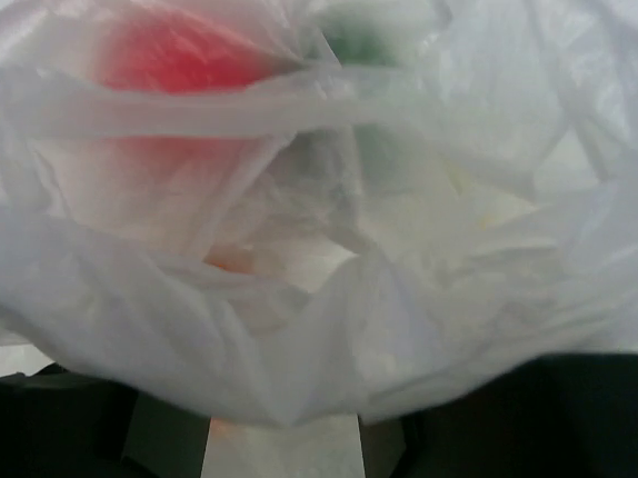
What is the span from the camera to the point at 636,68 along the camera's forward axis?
25.6cm

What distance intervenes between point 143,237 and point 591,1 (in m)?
0.282

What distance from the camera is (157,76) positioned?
0.203 metres

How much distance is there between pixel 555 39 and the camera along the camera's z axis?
0.247m

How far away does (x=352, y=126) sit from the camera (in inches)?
8.73

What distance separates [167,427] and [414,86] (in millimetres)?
205

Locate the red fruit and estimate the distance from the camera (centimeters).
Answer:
[175, 59], 20.2 centimeters

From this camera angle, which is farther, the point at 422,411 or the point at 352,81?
the point at 352,81

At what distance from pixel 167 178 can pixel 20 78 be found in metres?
0.084

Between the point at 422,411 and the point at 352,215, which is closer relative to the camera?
the point at 422,411

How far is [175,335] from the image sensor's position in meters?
0.095

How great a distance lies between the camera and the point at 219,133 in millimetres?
210

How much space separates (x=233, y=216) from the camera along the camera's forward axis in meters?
0.215

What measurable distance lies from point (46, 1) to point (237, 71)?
0.310 ft

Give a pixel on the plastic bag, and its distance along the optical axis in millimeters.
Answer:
[464, 165], 236 millimeters

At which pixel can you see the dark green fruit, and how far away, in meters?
(362, 37), 0.220 meters

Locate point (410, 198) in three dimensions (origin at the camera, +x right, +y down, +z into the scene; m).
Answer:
(0.048, -0.022, 0.232)

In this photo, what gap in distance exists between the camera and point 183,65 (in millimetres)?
203

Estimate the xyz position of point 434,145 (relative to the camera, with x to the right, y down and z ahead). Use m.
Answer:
(0.061, -0.050, 0.232)
